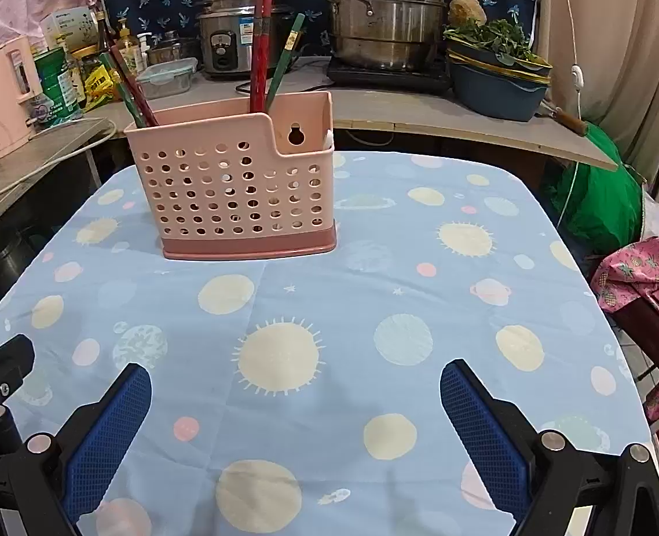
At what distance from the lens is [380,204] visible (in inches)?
16.78

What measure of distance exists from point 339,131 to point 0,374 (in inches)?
23.54

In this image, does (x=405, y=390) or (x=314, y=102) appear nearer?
(x=405, y=390)

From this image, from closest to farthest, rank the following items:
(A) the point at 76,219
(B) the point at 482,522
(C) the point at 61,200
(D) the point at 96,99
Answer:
(B) the point at 482,522, (A) the point at 76,219, (C) the point at 61,200, (D) the point at 96,99

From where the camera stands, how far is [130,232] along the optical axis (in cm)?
39.4

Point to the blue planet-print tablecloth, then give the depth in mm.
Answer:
(323, 318), 293 mm

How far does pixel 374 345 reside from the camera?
10.78 inches

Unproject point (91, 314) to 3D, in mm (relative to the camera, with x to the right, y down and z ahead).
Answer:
(-232, 46, 293)

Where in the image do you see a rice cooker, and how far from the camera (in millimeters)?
(231,32), 708 millimeters

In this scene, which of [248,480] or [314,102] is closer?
[248,480]

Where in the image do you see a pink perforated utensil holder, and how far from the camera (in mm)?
[240,185], 303 mm

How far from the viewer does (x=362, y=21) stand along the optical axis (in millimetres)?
629

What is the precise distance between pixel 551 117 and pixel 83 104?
128.8 centimetres

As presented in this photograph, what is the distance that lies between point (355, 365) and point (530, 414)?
143 millimetres

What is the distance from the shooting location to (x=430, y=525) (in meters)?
0.170

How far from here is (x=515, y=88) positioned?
1.881 feet

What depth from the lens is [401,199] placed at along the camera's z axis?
43.6 centimetres

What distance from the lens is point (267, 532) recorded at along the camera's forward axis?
0.170 metres

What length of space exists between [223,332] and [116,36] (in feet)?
3.628

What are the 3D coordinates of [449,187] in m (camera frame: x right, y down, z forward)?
(0.165, -0.109, 0.463)
